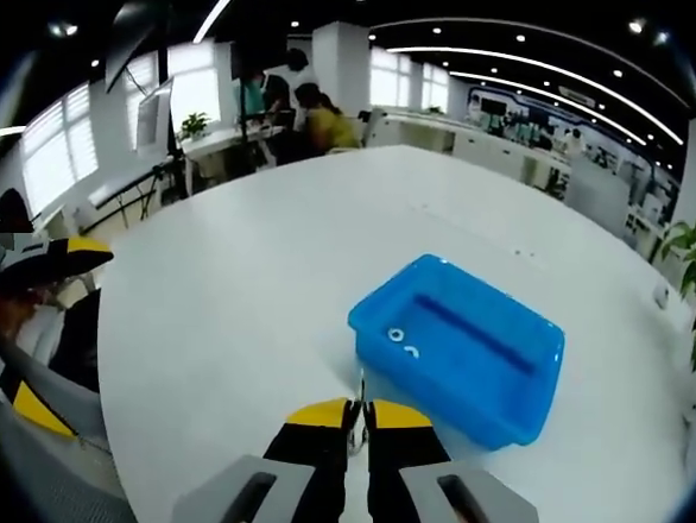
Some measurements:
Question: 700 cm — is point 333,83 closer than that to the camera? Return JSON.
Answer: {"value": true}

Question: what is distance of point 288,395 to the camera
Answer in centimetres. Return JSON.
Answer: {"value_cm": 18.3}

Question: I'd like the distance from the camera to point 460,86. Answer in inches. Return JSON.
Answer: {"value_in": 176.3}

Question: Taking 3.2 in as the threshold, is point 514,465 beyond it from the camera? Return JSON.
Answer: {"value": true}

